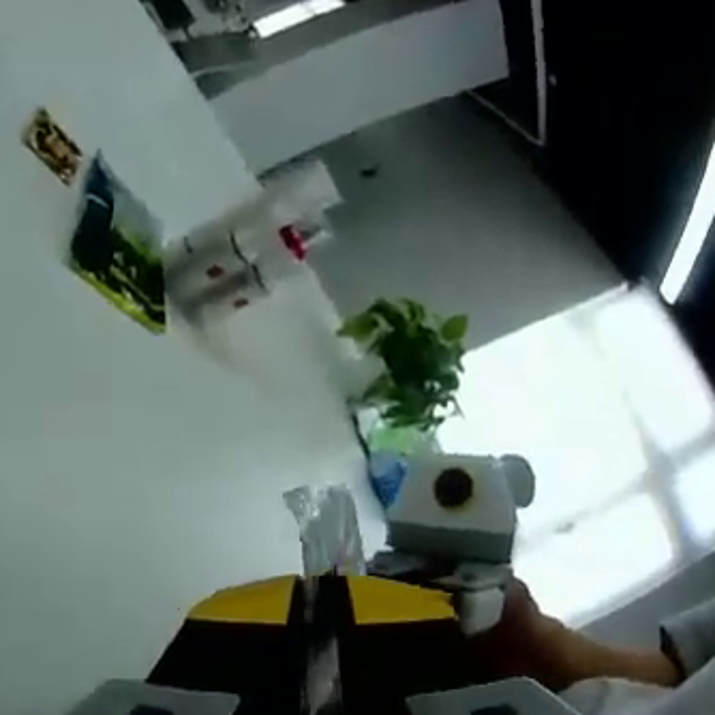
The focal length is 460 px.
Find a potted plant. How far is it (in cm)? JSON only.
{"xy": [418, 347], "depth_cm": 114.8}
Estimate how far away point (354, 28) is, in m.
2.29
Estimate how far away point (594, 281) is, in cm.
252.1
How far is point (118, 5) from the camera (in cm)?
55.7
